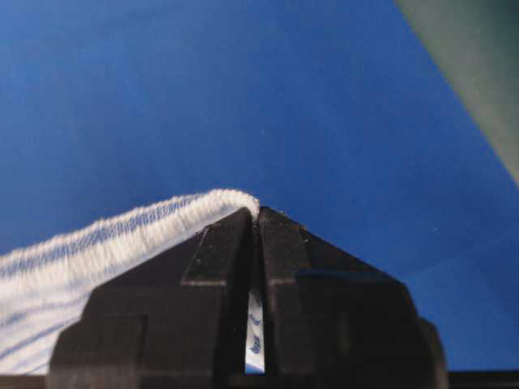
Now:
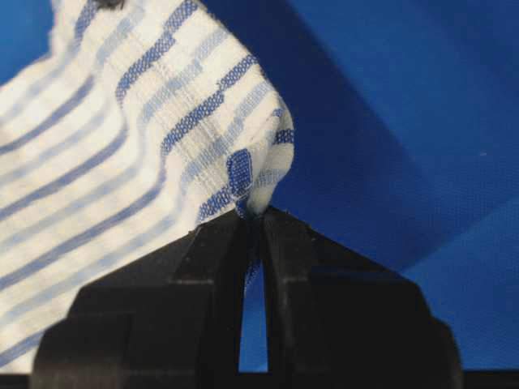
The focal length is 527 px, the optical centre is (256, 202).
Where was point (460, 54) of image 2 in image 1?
[423, 169]
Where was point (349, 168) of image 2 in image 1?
[342, 227]
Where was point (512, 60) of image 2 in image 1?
[455, 178]
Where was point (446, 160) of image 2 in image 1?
[403, 232]
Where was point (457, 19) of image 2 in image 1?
[425, 146]
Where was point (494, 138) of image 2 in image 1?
[435, 223]
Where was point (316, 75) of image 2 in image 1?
[331, 167]
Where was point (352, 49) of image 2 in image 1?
[356, 154]
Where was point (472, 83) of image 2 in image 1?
[427, 188]
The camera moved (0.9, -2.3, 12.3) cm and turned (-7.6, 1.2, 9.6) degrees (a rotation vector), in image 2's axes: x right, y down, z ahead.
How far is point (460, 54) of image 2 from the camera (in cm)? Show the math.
Match in image 1: (423, 169)
Lens distortion: small
Without the rotation = (423, 169) rotated by (7.6, -1.2, -9.6) degrees = (400, 71)
Disparity in x = 400 - 460 = -60 px
Pixels from centre = 400 - 256 = 144 px
Depth = (focal length × move right - pixels from centre × move ahead) / disparity = (527 × 0.9 - 144 × 12.3) / (-60) = (474.3 - 1771.2) / (-60) = -1296.9 / (-60) = 21.6 cm
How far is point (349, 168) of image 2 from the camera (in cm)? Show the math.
Match in image 1: (342, 227)
Lens distortion: small
Without the rotation = (342, 227) rotated by (7.6, -1.2, -9.6) degrees = (328, 144)
Disparity in y = 144 - 168 = -24 px
Pixels from centre = 144 - 202 = -58 px
Depth = (focal length × move down - pixels from centre × move ahead) / disparity = (527 × (-2.3) - (-58) × 12.3) / (-24) = (-1212.1 - (-713.4)) / (-24) = -498.7 / (-24) = 20.8 cm
